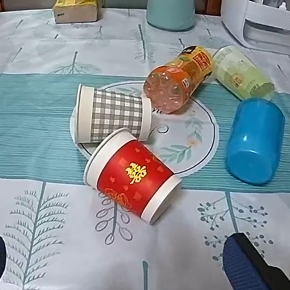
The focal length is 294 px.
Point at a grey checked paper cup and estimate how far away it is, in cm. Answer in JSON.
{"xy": [112, 114], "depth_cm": 32.2}
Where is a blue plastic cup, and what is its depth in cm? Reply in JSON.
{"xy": [255, 141], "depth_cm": 29.7}
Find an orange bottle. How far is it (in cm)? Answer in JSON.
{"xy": [179, 78], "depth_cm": 37.1}
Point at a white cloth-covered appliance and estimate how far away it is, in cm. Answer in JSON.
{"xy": [279, 1], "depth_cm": 49.3}
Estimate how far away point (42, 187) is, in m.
0.318
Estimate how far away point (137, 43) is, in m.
0.563
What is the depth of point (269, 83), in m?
0.385
